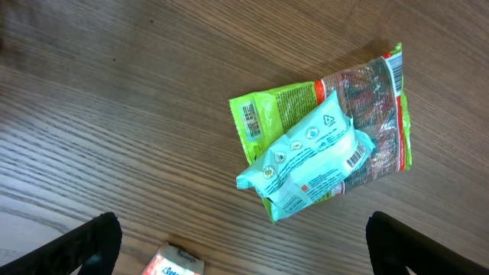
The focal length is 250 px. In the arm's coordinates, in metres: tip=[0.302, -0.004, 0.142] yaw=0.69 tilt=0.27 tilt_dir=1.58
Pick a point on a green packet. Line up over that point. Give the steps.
Green packet: pixel (267, 111)
Spot straight below the gripper: (217, 133)
Gap right in the picture ≈ 0.048 m
Gap up in the picture ≈ 0.023 m
Picture right, in the arm's axes = (cos(yaw), sin(yaw)) = (cos(0.69), sin(0.69)) = (0.771, 0.637)
Picture up, in the arm's axes = (-sin(yaw), cos(yaw)) = (-0.637, 0.771)
Move = gap right · picture right + gap up · picture up = 0.048 · (0.771, 0.637) + 0.023 · (-0.637, 0.771) = (0.022, 0.048) m
New position = tip + move = (0.302, -0.004) + (0.022, 0.048) = (0.324, 0.044) m
Distance to move = √(0.022² + 0.048²) = 0.053 m
Lined up already (within 0.02 m)? 0.053 ≥ 0.02, so no
